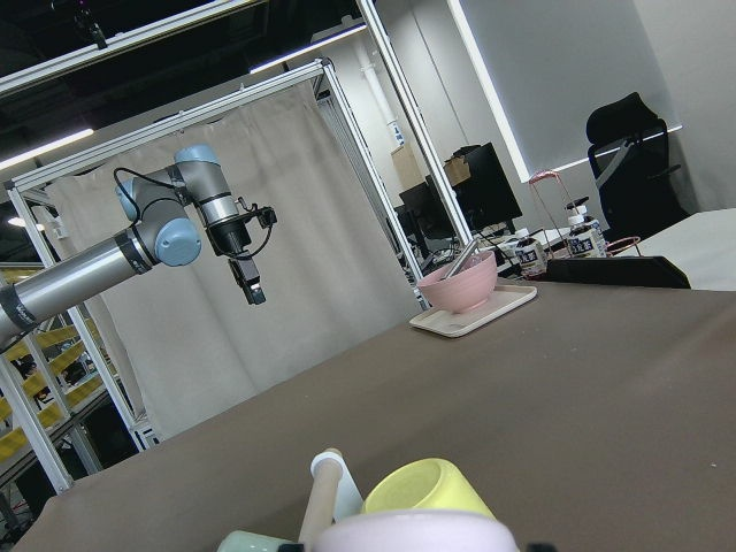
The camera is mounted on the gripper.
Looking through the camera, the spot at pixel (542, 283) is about 118.4 cm away.
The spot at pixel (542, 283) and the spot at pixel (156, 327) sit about 132.2 cm from each other.
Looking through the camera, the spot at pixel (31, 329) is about 88.4 cm away.
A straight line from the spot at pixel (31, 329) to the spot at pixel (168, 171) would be 35.0 cm long.
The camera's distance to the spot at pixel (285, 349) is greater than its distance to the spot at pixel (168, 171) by 100.2 cm.
